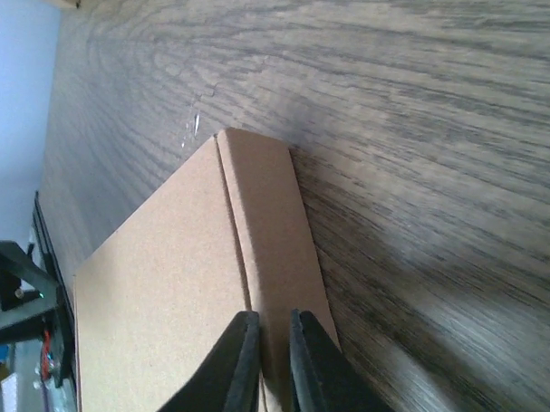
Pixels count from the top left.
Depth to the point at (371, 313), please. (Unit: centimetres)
From the lens, the point at (371, 313) is about 10.6 cm away.
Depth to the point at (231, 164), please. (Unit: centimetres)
From the lens, the point at (231, 164) is about 10.7 cm away.
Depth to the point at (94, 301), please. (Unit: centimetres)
From the lens, the point at (94, 301) is about 20.3 cm away.
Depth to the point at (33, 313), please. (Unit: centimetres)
From the lens, the point at (33, 313) is about 25.3 cm away.
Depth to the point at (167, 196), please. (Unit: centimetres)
From the lens, the point at (167, 196) is about 13.7 cm away.
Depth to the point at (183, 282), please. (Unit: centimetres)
From the lens, the point at (183, 282) is about 12.2 cm away.
